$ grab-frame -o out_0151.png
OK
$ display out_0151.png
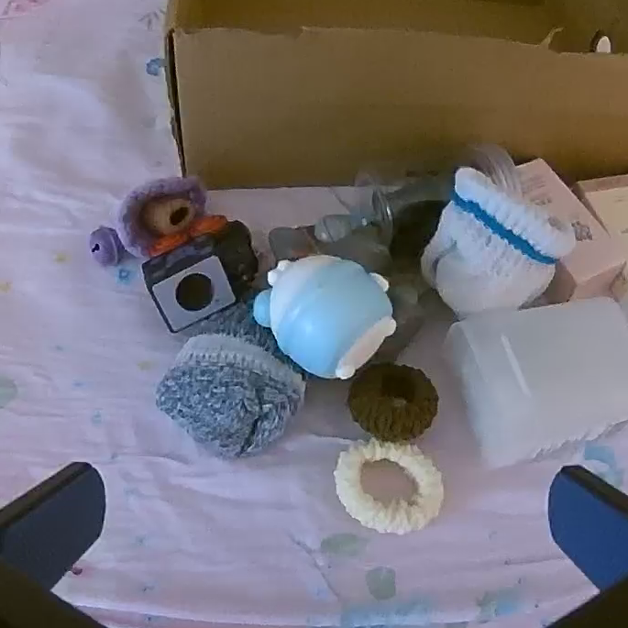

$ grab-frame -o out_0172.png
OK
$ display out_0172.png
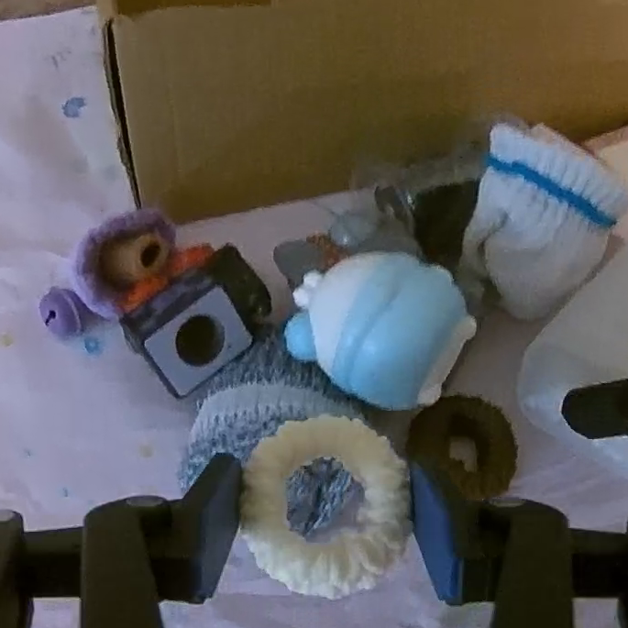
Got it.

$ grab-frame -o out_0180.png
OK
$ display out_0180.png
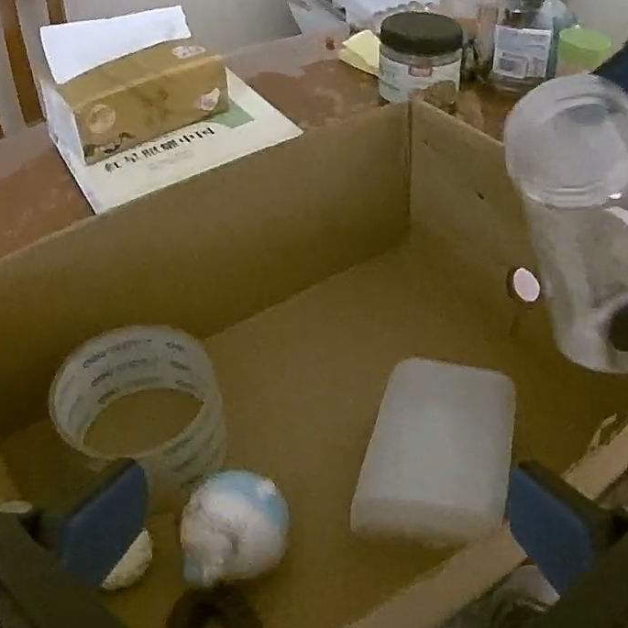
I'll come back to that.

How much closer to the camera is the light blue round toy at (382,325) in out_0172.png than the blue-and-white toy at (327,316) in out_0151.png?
6.5 centimetres.
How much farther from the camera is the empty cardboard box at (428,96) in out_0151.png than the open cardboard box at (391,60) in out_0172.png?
5.7 centimetres.
